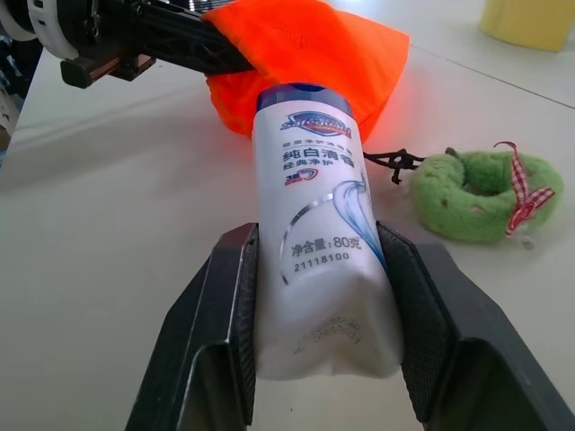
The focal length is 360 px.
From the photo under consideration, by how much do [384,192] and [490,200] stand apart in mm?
53

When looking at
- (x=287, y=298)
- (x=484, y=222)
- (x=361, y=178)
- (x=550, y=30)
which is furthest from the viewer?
(x=550, y=30)

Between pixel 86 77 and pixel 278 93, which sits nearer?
pixel 278 93

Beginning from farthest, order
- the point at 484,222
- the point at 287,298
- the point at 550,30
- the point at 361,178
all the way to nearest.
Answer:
the point at 550,30 > the point at 484,222 > the point at 361,178 > the point at 287,298

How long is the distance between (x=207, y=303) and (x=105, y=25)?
0.656 feet

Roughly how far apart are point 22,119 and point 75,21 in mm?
175

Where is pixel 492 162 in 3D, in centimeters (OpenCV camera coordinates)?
(11.0, -2.7, 18.4)

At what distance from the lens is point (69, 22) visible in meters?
0.185

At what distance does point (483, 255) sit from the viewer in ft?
0.529

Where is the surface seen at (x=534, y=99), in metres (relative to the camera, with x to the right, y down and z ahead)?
(0.201, -0.092, 0.280)

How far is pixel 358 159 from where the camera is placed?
4.28 inches

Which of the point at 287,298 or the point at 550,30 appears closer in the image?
the point at 287,298

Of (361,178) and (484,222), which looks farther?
(484,222)

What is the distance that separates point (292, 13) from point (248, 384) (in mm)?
189

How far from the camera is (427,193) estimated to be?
168 mm

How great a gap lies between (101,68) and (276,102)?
12.0cm

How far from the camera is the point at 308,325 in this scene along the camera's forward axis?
0.230 ft

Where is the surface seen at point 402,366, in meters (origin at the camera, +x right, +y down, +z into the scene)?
(0.025, 0.032, 0.074)

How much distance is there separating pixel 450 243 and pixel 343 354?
0.115 m

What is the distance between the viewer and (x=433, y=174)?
173 mm

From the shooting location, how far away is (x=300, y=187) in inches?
3.52

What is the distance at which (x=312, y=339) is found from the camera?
0.072 meters

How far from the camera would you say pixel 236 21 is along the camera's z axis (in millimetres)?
182
